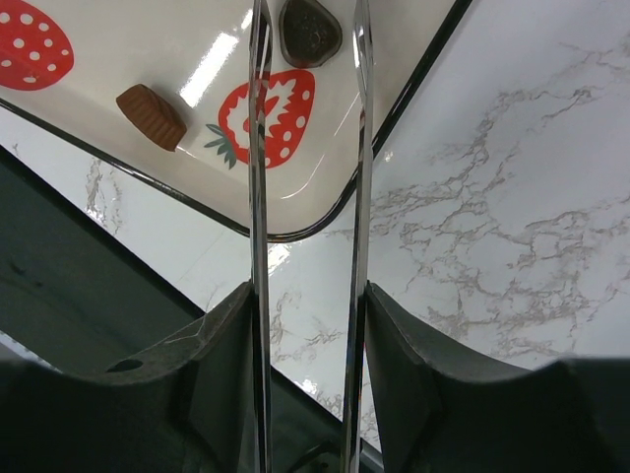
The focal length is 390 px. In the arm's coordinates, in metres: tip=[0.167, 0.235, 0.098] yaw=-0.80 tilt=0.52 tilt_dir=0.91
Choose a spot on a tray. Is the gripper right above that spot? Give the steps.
Tray: pixel (296, 188)
Going straight down, the gripper lands at: (319, 230)
Gap right in the image ≈ -0.014 m
Gap up in the image ≈ 0.021 m
Image right, in the arm's axes = (cos(yaw), sin(yaw)) = (cos(-0.80), sin(-0.80)) = (0.697, -0.717)
Image up, in the arm's axes = (-sin(yaw), cos(yaw)) = (0.717, 0.697)
Move = gap right · image right + gap up · image up = -0.014 · (0.697, -0.717) + 0.021 · (0.717, 0.697) = (0.005, 0.025) m
Goal = tip + move = (0.167, 0.235) + (0.005, 0.025) = (0.172, 0.260) m
Distance to move = √(0.005² + 0.025²) = 0.025 m
Lined up (within 0.02 m)? 0.025 ≥ 0.02, so no
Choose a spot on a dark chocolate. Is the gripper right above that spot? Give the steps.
Dark chocolate: pixel (308, 30)
Going straight down, the gripper lands at: (319, 230)
Gap right in the image ≈ -0.005 m
Gap up in the image ≈ 0.100 m
Image right, in the arm's axes = (cos(yaw), sin(yaw)) = (cos(-0.80), sin(-0.80)) = (0.697, -0.717)
Image up, in the arm's axes = (-sin(yaw), cos(yaw)) = (0.717, 0.697)
Move = gap right · image right + gap up · image up = -0.005 · (0.697, -0.717) + 0.100 · (0.717, 0.697) = (0.068, 0.073) m
Goal = tip + move = (0.167, 0.235) + (0.068, 0.073) = (0.235, 0.308) m
Distance to move = √(0.068² + 0.073²) = 0.100 m
Lined up (within 0.02 m)? 0.100 ≥ 0.02, so no
